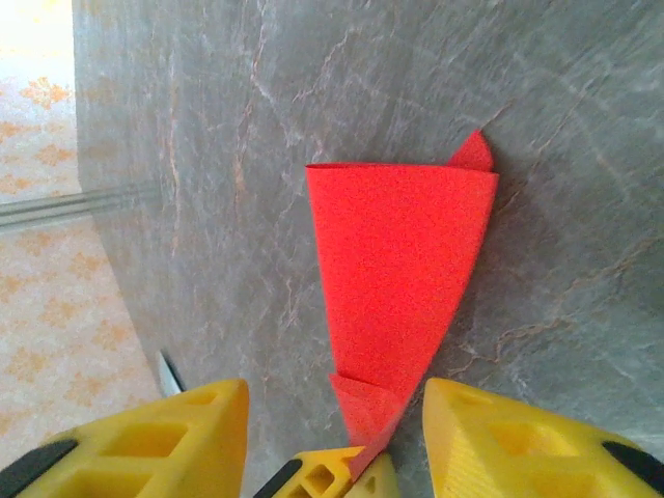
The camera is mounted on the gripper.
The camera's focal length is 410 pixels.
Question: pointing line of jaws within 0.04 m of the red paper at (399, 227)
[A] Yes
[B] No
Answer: [A]

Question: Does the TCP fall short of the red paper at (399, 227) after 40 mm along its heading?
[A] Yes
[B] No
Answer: [A]

